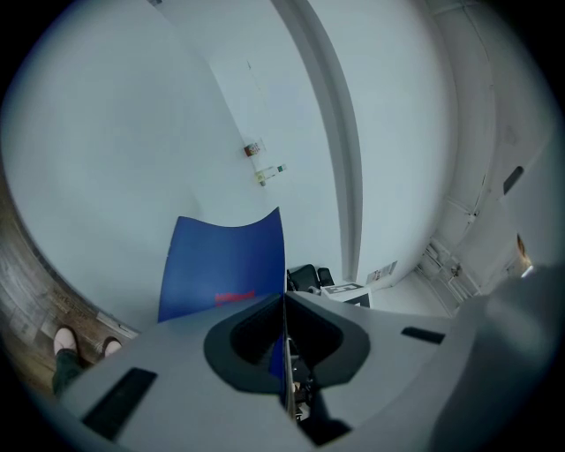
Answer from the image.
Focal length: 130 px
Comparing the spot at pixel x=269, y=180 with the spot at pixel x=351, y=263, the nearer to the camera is the spot at pixel x=269, y=180.
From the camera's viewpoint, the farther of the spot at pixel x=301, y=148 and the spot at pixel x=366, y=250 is the spot at pixel x=366, y=250.
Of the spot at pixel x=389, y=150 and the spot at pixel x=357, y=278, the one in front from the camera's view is the spot at pixel x=389, y=150.
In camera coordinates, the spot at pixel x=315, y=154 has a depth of 90.3 cm.
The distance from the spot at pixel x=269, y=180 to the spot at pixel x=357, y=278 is 183.8 cm.
